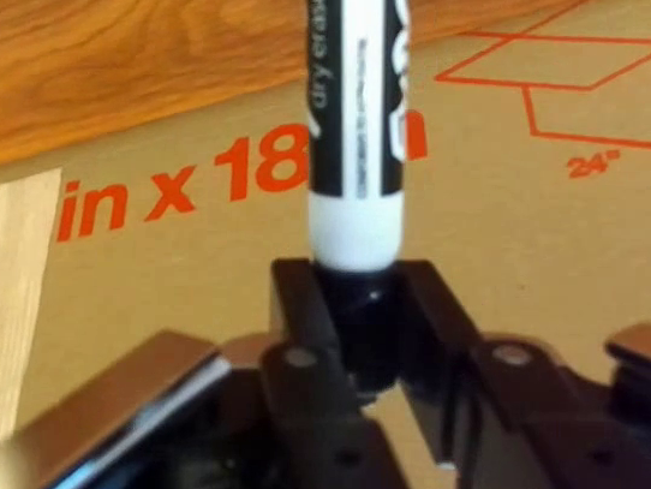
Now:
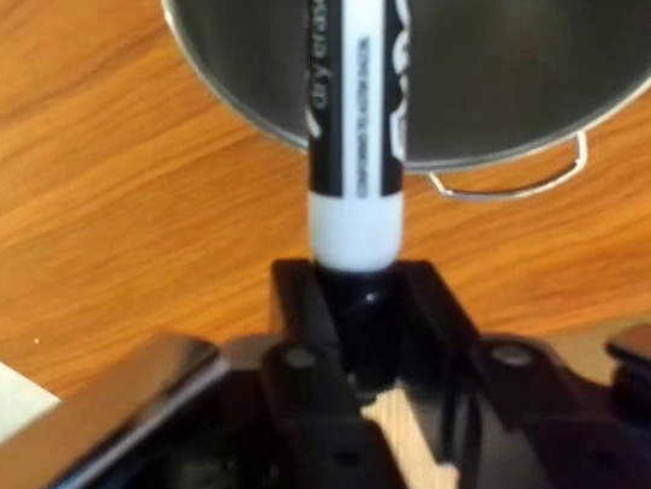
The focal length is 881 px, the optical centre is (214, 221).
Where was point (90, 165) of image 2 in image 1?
out of view
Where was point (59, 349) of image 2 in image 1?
out of view
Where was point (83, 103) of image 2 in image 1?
out of view
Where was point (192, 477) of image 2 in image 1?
on the gripper
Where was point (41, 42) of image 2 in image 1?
out of view
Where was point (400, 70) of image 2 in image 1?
on the gripper
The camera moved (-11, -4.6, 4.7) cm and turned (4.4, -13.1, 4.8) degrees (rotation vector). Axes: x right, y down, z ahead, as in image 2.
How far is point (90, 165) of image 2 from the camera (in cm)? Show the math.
In image 1: out of view, so can't triangulate
Estimated depth ≈ 31.4 cm
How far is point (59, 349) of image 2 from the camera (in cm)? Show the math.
In image 1: out of view, so can't triangulate
Estimated depth ≈ 41.8 cm
